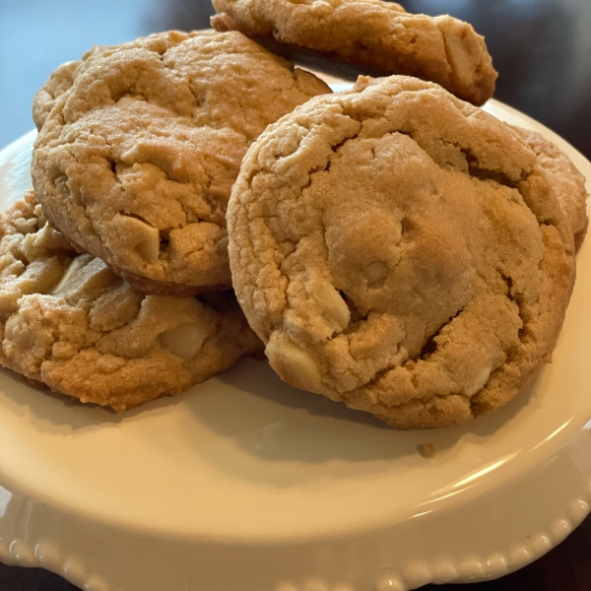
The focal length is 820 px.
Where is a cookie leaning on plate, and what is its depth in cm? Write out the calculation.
Position in the image: (399, 254)
Opposite edges: (269, 127), (532, 375)
Size in pixels = √((532 − 269)² + (375 − 127)²) = 361 px
Actual size ≈ 8.2 cm
Depth = focal length × actual size ÷ size in pixels = 820 × 8.2 ÷ 361 = 18.6 cm
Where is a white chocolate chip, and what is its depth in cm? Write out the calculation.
Position in the image: (294, 363)
Opposite edges: (269, 341), (319, 388)
Size in pixels = √((319 − 269)² + (388 − 341)²) = 69 px
Actual size ≈ 1.5 cm
Depth = focal length × actual size ÷ size in pixels = 820 × 1.5 ÷ 69 = 17.8 cm
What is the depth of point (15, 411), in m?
0.198
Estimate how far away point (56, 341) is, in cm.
20.1
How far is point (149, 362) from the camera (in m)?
0.201
